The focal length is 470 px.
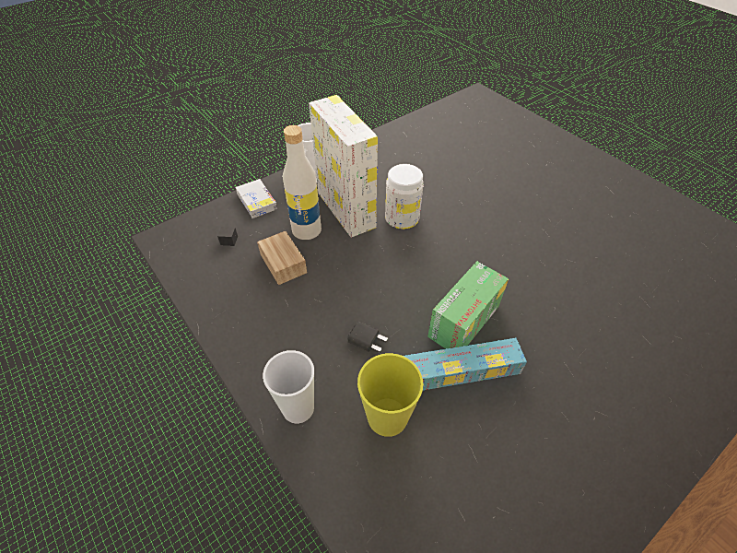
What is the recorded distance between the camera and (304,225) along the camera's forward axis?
2.997 ft

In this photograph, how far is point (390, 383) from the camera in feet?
2.278

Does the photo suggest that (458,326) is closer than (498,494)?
No

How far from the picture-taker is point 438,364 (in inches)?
28.32

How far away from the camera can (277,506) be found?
4.662 feet

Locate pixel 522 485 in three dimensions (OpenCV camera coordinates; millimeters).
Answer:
(212, 287, 645)

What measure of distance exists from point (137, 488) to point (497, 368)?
127.8 centimetres

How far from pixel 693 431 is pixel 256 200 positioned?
866mm

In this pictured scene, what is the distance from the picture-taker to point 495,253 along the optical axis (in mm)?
920

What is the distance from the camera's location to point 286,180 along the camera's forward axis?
2.758 feet

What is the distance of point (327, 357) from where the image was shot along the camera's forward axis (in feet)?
2.536

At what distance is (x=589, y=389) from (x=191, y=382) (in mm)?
1378

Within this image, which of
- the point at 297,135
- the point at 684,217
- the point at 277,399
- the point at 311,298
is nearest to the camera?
the point at 277,399

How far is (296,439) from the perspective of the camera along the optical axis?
0.686m

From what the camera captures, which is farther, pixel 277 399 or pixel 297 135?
pixel 297 135

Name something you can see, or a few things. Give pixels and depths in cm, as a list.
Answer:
- box [256, 198]: 99.3 cm
- cup [291, 380]: 69.7 cm
- jar [403, 195]: 88.9 cm
- block [282, 257]: 86.2 cm

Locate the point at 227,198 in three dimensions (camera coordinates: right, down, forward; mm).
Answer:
(-308, -170, 1024)

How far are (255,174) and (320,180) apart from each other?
61.60 inches
